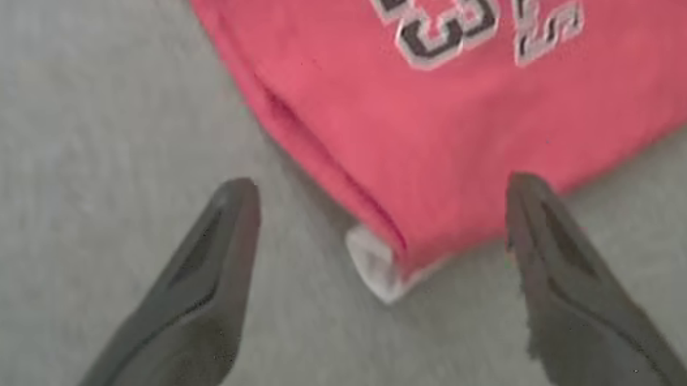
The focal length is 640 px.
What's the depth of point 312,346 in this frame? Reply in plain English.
Point 312,346 appears at a camera distance of 15.3 centimetres.
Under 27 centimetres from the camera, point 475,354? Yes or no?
Yes
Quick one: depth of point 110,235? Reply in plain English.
Point 110,235 lies at roughly 15.0 centimetres from the camera.
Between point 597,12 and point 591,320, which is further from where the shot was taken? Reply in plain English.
Measured from the camera, the farther of point 591,320 and point 597,12 is point 597,12.
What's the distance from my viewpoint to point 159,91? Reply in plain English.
Relative to the camera, point 159,91 sits at a depth of 16.5 centimetres.
